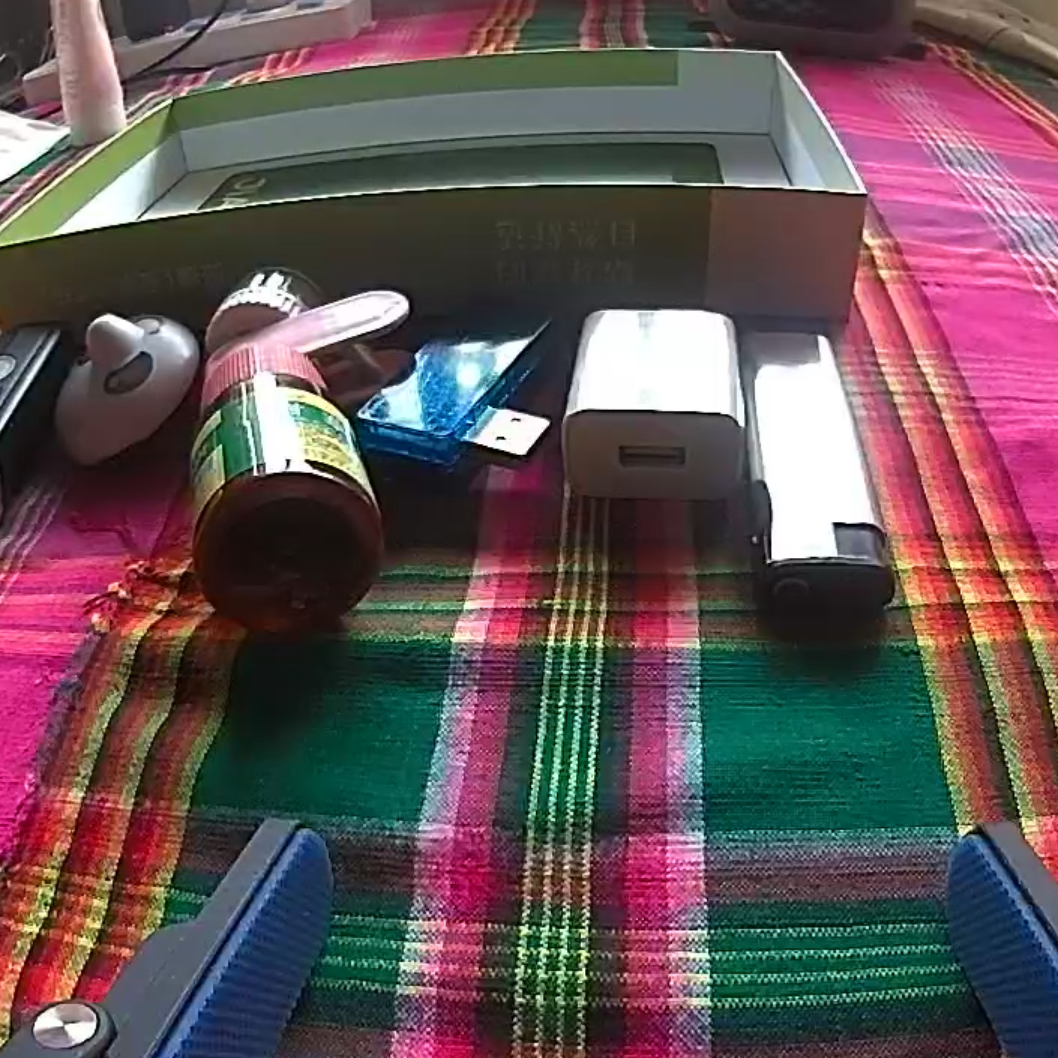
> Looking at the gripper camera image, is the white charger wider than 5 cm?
no
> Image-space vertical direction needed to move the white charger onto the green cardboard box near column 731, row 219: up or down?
up
